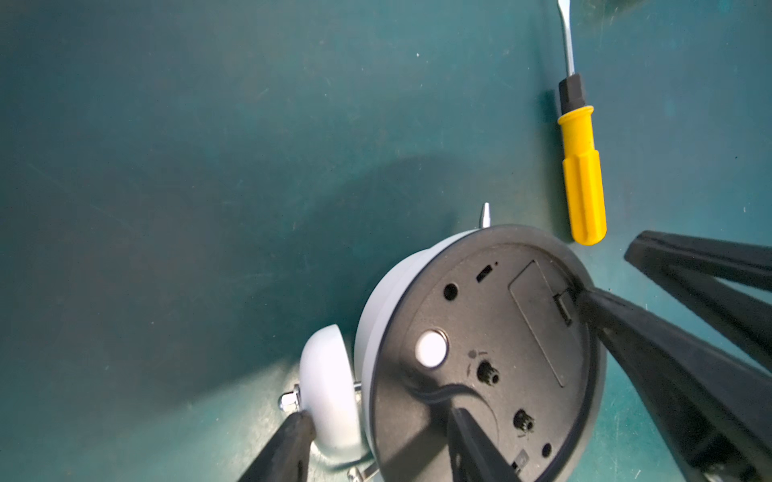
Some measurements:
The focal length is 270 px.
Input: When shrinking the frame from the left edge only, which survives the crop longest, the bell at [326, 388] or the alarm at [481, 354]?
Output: the alarm
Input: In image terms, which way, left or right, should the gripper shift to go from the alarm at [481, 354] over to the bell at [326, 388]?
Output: left
